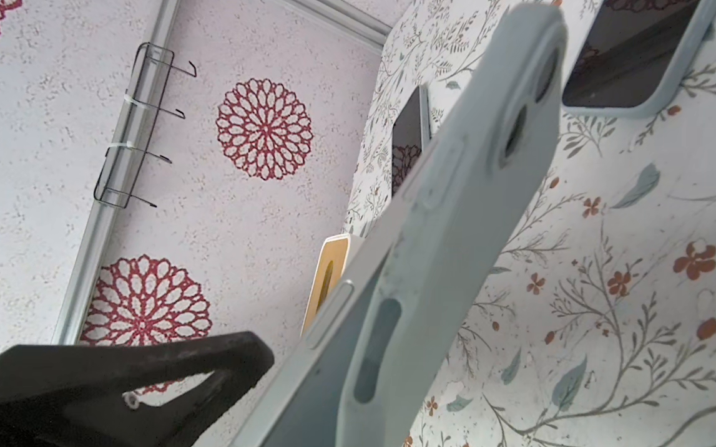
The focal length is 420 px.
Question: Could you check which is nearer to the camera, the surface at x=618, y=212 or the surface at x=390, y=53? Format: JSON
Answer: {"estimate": "surface at x=618, y=212"}

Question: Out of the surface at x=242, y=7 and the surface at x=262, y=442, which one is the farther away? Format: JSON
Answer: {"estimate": "surface at x=242, y=7"}

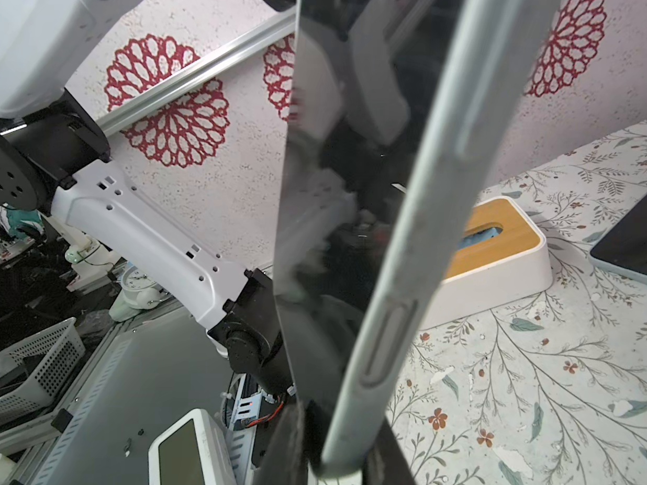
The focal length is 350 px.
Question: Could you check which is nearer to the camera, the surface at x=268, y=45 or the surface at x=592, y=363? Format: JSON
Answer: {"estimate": "surface at x=592, y=363"}

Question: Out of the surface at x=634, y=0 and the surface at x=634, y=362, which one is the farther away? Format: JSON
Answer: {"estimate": "surface at x=634, y=0"}

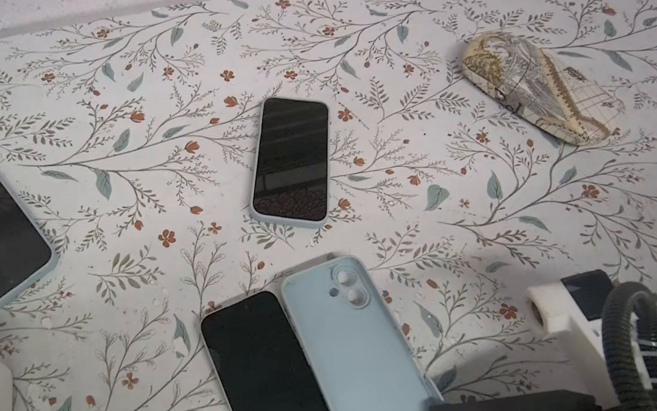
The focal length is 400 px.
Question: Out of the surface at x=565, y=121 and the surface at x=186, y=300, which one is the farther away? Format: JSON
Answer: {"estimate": "surface at x=565, y=121"}

